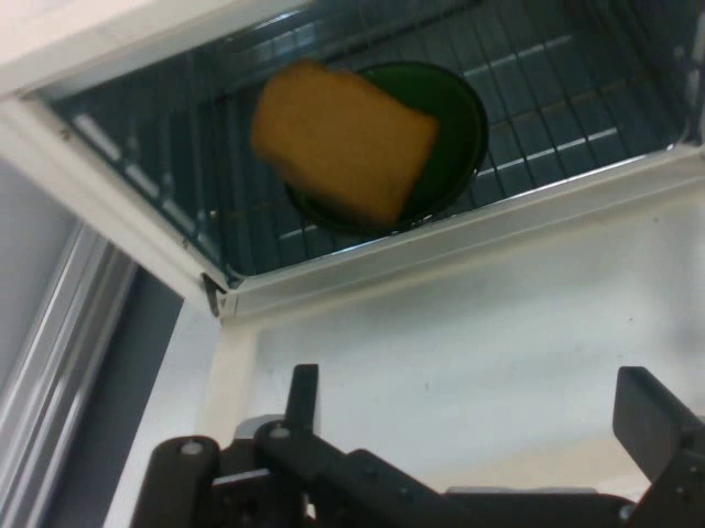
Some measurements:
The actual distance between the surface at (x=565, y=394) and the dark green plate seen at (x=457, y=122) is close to 21.7cm.
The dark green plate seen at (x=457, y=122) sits 51.0cm from the camera.
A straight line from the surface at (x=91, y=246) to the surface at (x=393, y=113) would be 42.5cm long.
